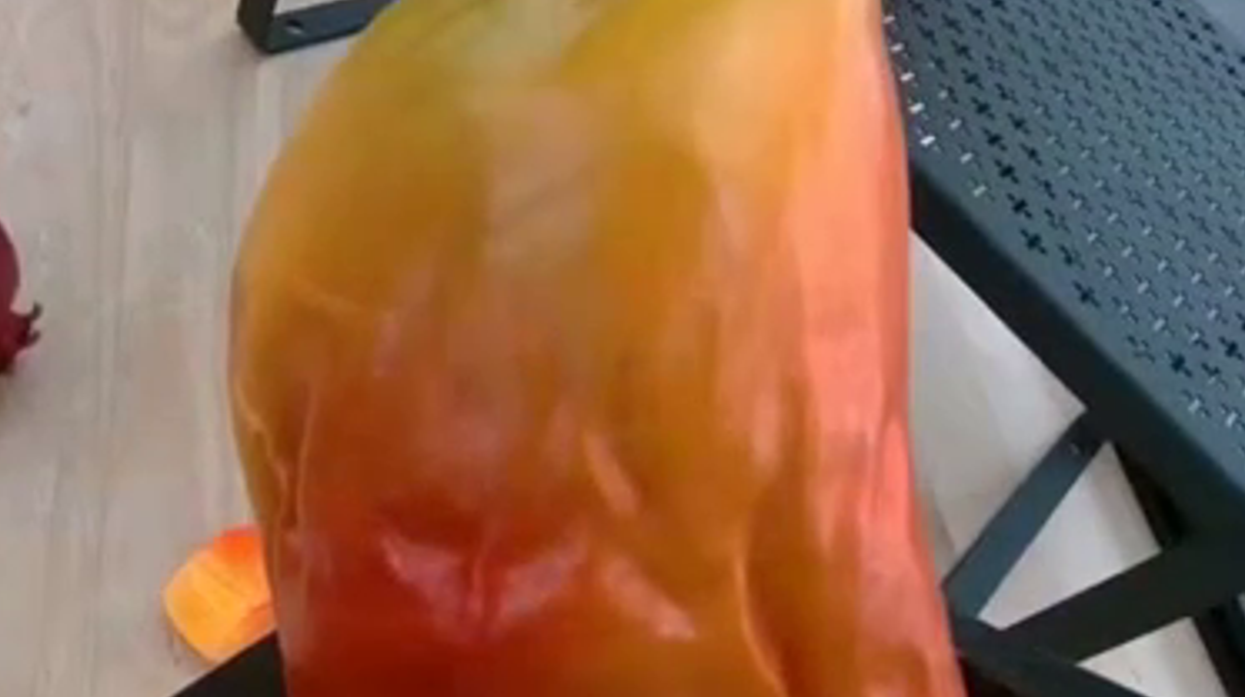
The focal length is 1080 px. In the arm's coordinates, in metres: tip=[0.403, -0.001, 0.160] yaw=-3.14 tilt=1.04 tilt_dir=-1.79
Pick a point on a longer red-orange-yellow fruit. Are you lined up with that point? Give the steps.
Longer red-orange-yellow fruit: pixel (569, 278)
Where the gripper would land, going straight down: (614, 634)
Offset right in the image ≈ -0.025 m
Offset up in the image ≈ -0.002 m
Image right, in the arm's axes = (cos(yaw), sin(yaw)) = (cos(-3.14), sin(-3.14)) = (-1.000, -0.002)
Image up, in the arm's axes = (-sin(yaw), cos(yaw)) = (0.002, -1.000)
Move = offset right × image right + offset up × image up = -0.025 × (-1.000, -0.002) + (-0.002) × (0.002, -1.000) = (0.025, 0.002) m
Target = tip + move = (0.403, -0.001) + (0.025, 0.002) = (0.428, 0.001) m
Length of the move = √(0.025² + 0.002²) = 0.025 m
Lined up (within 0.02 m)? 0.025 ≥ 0.02, so no
